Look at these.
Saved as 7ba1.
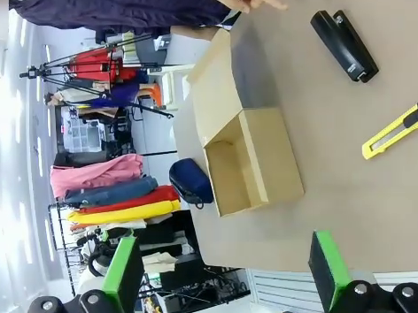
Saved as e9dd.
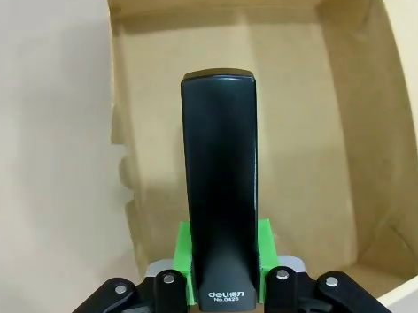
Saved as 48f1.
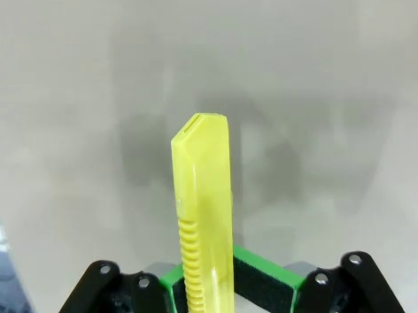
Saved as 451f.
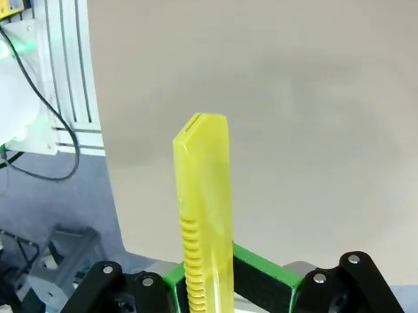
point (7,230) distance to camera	215.2cm
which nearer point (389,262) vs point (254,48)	Point (254,48)
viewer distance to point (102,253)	192.1cm
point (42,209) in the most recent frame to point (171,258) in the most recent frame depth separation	148.2cm
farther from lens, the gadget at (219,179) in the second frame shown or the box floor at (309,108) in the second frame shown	The box floor
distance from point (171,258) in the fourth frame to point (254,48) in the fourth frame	28.6cm
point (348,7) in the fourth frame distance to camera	22.5cm
